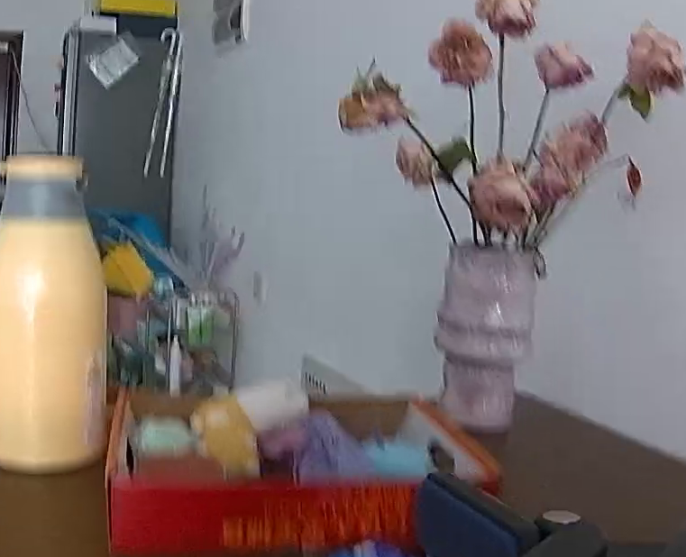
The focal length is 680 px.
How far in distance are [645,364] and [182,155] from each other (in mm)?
2593

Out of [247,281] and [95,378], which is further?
[247,281]

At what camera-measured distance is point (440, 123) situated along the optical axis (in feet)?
4.400

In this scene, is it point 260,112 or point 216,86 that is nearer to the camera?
point 260,112

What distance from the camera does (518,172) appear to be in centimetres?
70.6

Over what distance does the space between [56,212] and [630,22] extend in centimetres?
83.4

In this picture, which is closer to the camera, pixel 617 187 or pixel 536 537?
pixel 536 537

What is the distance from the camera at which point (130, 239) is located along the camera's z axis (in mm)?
2802

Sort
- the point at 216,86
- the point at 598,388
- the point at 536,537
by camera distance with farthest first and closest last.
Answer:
the point at 216,86, the point at 598,388, the point at 536,537

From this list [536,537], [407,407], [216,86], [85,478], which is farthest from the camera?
[216,86]

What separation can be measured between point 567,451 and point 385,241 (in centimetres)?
79.9

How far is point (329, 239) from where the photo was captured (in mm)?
1780

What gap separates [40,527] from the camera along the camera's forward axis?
49.5 centimetres

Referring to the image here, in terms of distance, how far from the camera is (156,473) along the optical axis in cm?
55.3

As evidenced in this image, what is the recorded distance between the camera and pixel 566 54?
681 mm

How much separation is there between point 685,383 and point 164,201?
9.218ft

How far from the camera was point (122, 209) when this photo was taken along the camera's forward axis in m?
3.151

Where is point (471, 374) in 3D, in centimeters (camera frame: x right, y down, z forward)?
(17.2, 12.5, 88.1)

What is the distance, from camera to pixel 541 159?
0.784m

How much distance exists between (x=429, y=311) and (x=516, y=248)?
0.530 meters

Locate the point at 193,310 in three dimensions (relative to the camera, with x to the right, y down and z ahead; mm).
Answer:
(-503, 108, 2235)

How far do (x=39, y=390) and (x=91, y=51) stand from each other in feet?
9.120

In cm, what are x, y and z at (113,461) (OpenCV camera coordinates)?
(-17.9, 14.6, 49.7)
